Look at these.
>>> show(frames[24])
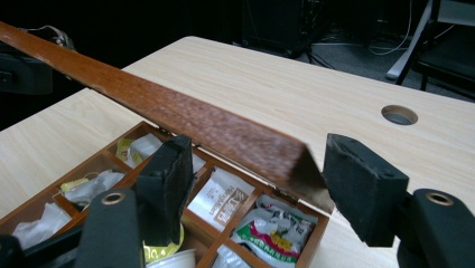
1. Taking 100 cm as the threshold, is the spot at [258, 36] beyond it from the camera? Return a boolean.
true
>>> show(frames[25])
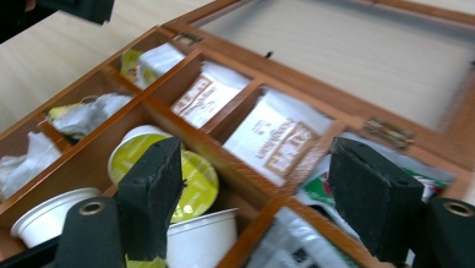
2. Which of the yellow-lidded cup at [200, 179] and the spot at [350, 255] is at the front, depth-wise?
the spot at [350, 255]
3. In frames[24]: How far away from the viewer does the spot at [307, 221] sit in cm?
21.5 cm
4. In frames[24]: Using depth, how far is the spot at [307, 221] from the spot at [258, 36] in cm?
168.6 cm
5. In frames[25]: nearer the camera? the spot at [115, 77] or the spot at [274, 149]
the spot at [274, 149]
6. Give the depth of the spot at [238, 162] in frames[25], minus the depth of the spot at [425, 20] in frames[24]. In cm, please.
-134.8 cm
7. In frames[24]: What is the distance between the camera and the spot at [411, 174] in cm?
29.4 cm
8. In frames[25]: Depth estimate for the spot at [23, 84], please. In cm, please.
31.2 cm
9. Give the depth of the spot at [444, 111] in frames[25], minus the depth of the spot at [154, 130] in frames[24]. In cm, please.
-10.3 cm
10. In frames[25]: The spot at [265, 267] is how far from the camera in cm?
12.6 cm
